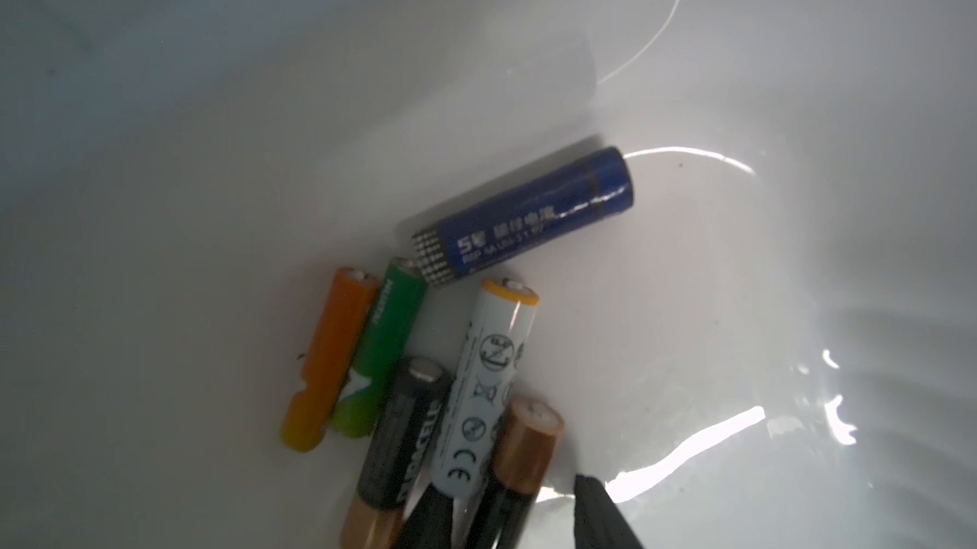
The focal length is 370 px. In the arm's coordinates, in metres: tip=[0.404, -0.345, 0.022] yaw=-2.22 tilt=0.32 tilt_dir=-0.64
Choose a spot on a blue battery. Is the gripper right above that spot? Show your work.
Blue battery: pixel (528, 213)
Going straight down, the gripper lands at: (516, 476)
Offset right in the image ≈ 0.003 m
Offset up in the image ≈ 0.062 m
Image right, in the arm's axes = (cos(yaw), sin(yaw)) = (cos(-2.22), sin(-2.22)) = (-0.605, -0.797)
Image up, in the arm's axes = (-sin(yaw), cos(yaw)) = (0.797, -0.605)
Move = offset right × image right + offset up × image up = 0.003 × (-0.605, -0.797) + 0.062 × (0.797, -0.605) = (0.048, -0.040) m
New position = tip + move = (0.404, -0.345) + (0.048, -0.040) = (0.452, -0.385) m
Distance to move = √(0.048² + (-0.040)²) = 0.062 m
Lined up (within 0.02 m)? 0.062 ≥ 0.02, so no
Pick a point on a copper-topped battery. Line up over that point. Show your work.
Copper-topped battery: pixel (520, 453)
Going straight down, the gripper lands at: (516, 476)
Offset right in the image ≈ 0.001 m
Offset up in the image ≈ 0.012 m
Image right, in the arm's axes = (cos(yaw), sin(yaw)) = (cos(-2.22), sin(-2.22)) = (-0.605, -0.797)
Image up, in the arm's axes = (-sin(yaw), cos(yaw)) = (0.797, -0.605)
Move = offset right × image right + offset up × image up = 0.001 × (-0.605, -0.797) + 0.012 × (0.797, -0.605) = (0.009, -0.008) m
New position = tip + move = (0.404, -0.345) + (0.009, -0.008) = (0.413, -0.353) m
Distance to move = √(0.009² + (-0.008)²) = 0.012 m
Already lined up (within 0.02 m)? 0.012 < 0.02, so yes
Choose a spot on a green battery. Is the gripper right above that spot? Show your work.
Green battery: pixel (386, 345)
Going straight down, the gripper lands at: (516, 476)
Offset right in the image ≈ -0.030 m
Offset up in the image ≈ 0.034 m
Image right, in the arm's axes = (cos(yaw), sin(yaw)) = (cos(-2.22), sin(-2.22)) = (-0.605, -0.797)
Image up, in the arm's axes = (-sin(yaw), cos(yaw)) = (0.797, -0.605)
Move = offset right × image right + offset up × image up = -0.030 × (-0.605, -0.797) + 0.034 × (0.797, -0.605) = (0.045, 0.003) m
New position = tip + move = (0.404, -0.345) + (0.045, 0.003) = (0.449, -0.342) m
Distance to move = √(0.045² + 0.003²) = 0.045 m
Lined up (within 0.02 m)? 0.045 ≥ 0.02, so no
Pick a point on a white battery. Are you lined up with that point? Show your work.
White battery: pixel (488, 380)
Going straight down, the gripper lands at: (516, 476)
Offset right in the image ≈ -0.006 m
Offset up in the image ≈ 0.028 m
Image right, in the arm's axes = (cos(yaw), sin(yaw)) = (cos(-2.22), sin(-2.22)) = (-0.605, -0.797)
Image up, in the arm's axes = (-sin(yaw), cos(yaw)) = (0.797, -0.605)
Move = offset right × image right + offset up × image up = -0.006 × (-0.605, -0.797) + 0.028 × (0.797, -0.605) = (0.026, -0.012) m
New position = tip + move = (0.404, -0.345) + (0.026, -0.012) = (0.430, -0.357) m
Distance to move = √(0.026² + (-0.012)²) = 0.029 m
Lined up (within 0.02 m)? 0.029 ≥ 0.02, so no
